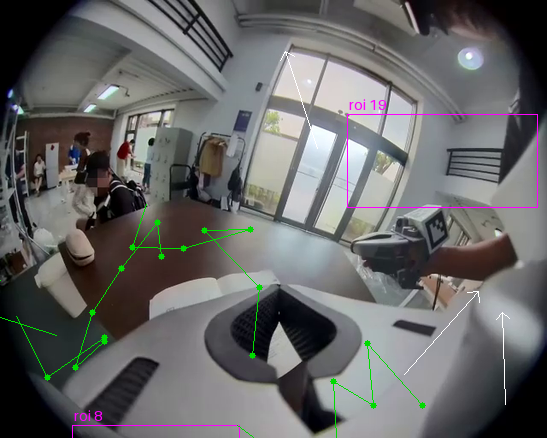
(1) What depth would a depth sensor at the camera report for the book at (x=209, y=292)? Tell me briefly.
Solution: Estimated at 0.9 feet.
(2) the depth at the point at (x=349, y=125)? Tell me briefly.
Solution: It's 7.3 feet away.
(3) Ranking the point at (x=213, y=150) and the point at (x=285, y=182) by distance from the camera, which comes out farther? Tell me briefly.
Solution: Looks like the point at (x=285, y=182).
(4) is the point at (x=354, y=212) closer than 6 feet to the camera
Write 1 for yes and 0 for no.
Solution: 0
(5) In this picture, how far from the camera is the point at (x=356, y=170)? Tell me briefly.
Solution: Its depth is about 8.4 feet.
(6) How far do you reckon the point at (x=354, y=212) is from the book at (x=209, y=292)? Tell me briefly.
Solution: roughly 10.8 feet
